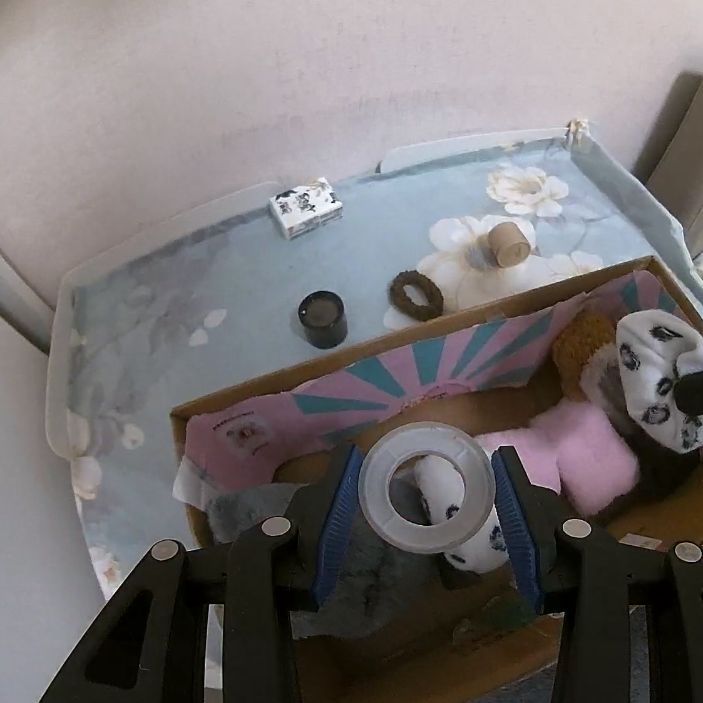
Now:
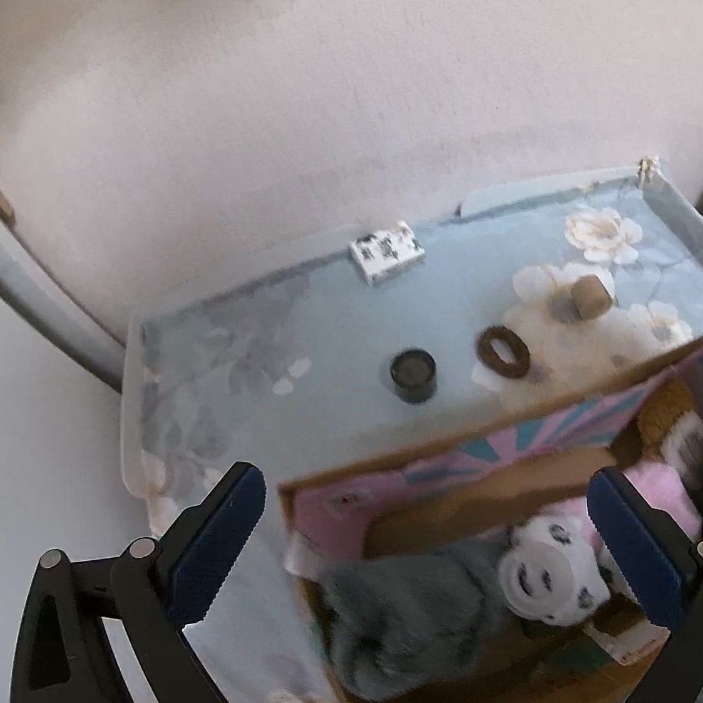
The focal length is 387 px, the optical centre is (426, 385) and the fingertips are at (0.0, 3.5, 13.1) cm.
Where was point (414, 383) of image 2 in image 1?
[322, 324]
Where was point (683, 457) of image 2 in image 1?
[606, 392]
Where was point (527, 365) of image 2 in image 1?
[440, 308]
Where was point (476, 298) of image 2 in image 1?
[392, 249]
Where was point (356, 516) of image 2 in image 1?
[258, 456]
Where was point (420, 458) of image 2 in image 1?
[310, 379]
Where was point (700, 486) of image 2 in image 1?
[631, 426]
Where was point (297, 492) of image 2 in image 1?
[189, 418]
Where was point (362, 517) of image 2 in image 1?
[266, 459]
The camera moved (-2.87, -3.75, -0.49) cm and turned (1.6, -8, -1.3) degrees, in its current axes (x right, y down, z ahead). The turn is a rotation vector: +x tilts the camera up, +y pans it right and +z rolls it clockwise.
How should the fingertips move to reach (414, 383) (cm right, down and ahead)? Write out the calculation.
In image 1: (322, 324)
Lens distortion: small
Without the rotation = (322, 324) rotated by (-1.6, 8, 1.3) degrees = (380, 335)
Parallax in y = 335 − 383 = -48 px
Pixels from centre = 335 − 385 = -50 px
Depth = (focal length × move down − pixels from centre × move ahead) ÷ parallax = (387 × (-3.75) − (-50) × (-0.49)) ÷ (-48) = (-1451.25 − 24.5) ÷ (-48) = -1475.75 ÷ (-48) = 30.7 cm
Right of the camera = (x − centre x) × depth ÷ focal length = (414 − 426) × 30.7 ÷ 387 = -1.0 cm
Down from the camera = (y − centre y) × depth ÷ focal length = (383 − 385) × 30.7 ÷ 387 = -0.2 cm
From the fingertips = (right, down, depth) − fingertips = (-1.0, -0.2, 30.7) − (0.0, 3.5, 13.1) = (-1.0, -3.7, 17.6) cm
Is that point where the fingertips would close? no
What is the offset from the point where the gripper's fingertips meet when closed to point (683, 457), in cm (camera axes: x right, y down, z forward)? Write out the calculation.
In image 1: (606, 392)
Lens distortion: too large to triangulate
Depth by eye ≈ 24.4 cm
Right of the camera ≈ 19.7 cm
Down from the camera ≈ 5.5 cm
From the fingertips = (right, down, depth) − fingertips = (19.7, 5.5, 24.4) − (0.0, 3.5, 13.1) = (19.7, 2.0, 11.3) cm
Is that point where the fingertips would close? no
